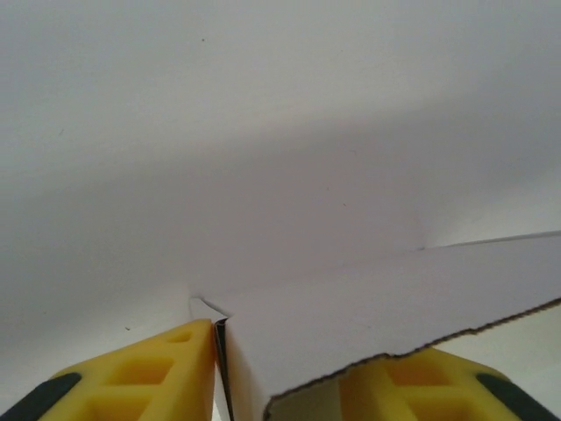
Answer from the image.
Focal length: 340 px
3D distance between the point at (x=507, y=208) and the point at (x=67, y=167): 12 in
which nearer the point at (x=487, y=188) or the point at (x=135, y=136): the point at (x=135, y=136)
the point at (x=507, y=208) distance from viewpoint: 10 in
camera depth of the point at (x=165, y=270): 7 in
the point at (x=535, y=198) depth (from camera): 11 in
